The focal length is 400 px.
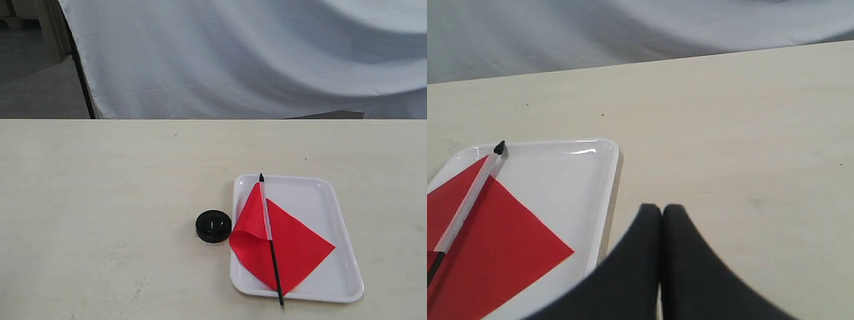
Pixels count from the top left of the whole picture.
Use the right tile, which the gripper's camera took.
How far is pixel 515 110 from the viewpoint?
596mm

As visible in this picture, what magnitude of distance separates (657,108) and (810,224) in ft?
0.867

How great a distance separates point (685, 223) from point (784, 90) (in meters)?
0.496

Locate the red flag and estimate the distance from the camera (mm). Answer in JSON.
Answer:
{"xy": [481, 248], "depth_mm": 377}

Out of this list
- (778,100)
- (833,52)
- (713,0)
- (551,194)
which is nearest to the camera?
(551,194)

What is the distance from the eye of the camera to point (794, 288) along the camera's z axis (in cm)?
31.1

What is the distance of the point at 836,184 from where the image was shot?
39.2 cm

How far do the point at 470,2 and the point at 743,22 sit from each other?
80.7cm

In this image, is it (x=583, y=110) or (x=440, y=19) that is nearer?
(x=583, y=110)

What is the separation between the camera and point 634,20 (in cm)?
118.1

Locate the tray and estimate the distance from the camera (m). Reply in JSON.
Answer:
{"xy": [583, 178], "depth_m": 0.441}

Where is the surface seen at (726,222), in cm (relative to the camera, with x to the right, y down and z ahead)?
(7.8, 5.6, 37.0)

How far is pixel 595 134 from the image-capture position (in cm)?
51.5

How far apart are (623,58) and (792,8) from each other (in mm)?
529

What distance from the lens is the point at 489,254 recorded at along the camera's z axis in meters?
0.370

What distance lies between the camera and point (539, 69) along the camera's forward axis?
4.184 feet

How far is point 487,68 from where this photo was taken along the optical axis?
4.220 ft

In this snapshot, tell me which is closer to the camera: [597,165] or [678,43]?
[597,165]

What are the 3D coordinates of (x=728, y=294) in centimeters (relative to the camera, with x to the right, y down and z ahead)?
(1.5, 2.3, 7.3)
